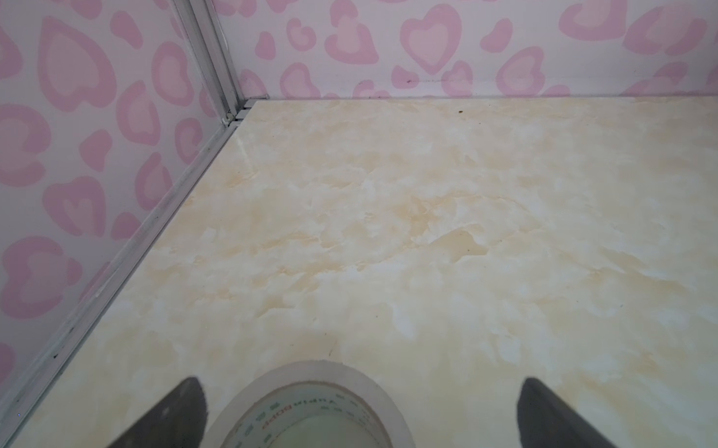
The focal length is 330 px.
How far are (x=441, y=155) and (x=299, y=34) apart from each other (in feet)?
0.82

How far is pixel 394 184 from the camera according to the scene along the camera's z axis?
31.3cm

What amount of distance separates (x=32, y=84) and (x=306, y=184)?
0.23 m

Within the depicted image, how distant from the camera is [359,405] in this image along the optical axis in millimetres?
155

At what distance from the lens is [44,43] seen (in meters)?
0.27

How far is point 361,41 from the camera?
0.41m

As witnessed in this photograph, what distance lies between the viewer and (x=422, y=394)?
194 mm

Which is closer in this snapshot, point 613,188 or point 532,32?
point 613,188

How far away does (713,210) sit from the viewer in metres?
0.26

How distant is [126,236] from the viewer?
0.36 metres

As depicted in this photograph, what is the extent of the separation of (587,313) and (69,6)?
472 mm

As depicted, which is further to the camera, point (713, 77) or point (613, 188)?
point (713, 77)

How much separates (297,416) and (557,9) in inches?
17.52

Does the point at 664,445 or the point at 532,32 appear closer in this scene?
the point at 664,445

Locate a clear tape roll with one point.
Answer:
[306,383]

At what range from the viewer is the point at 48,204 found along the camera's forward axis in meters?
0.28

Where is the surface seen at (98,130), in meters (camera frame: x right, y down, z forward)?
(-0.257, -0.087, 0.318)

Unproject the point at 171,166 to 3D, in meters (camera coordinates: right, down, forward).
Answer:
(-0.240, -0.069, 0.415)
